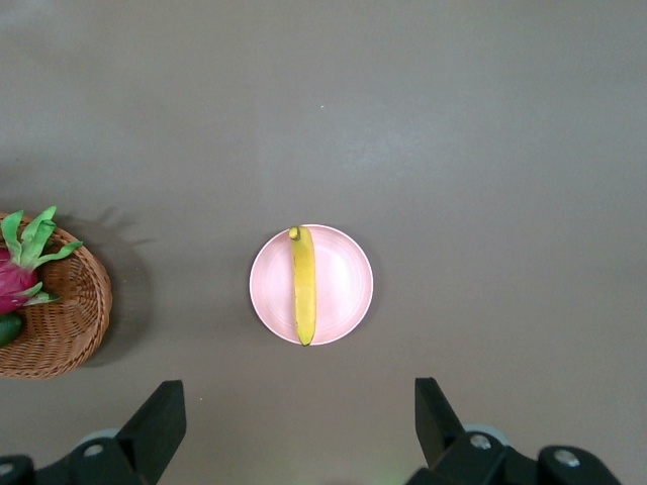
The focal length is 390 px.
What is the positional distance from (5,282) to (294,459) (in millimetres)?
531

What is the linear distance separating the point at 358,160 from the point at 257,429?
0.493 metres

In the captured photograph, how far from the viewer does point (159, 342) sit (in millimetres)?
654

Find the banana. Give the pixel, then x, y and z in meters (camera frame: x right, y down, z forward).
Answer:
[303, 288], at (-0.034, 0.069, 0.606)

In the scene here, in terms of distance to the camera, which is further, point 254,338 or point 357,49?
point 254,338

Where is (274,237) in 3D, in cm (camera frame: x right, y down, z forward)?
(-8.1, -1.0, 61.8)

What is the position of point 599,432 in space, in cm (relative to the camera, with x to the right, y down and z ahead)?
(49.4, 34.1, 69.9)

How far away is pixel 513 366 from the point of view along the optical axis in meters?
0.677

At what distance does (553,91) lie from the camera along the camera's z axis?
61.8 cm

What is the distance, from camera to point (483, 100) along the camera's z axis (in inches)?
24.29

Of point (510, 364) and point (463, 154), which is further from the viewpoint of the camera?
point (510, 364)

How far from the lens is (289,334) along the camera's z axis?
64.3 centimetres

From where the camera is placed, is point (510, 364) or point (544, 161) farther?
point (510, 364)

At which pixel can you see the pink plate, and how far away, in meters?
(344,288), 0.644 meters

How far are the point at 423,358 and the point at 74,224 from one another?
0.617 m

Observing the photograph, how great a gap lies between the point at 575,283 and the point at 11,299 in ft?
2.877

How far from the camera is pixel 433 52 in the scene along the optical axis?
0.606 m

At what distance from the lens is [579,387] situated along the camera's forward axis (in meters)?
0.686

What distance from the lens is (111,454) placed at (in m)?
0.102
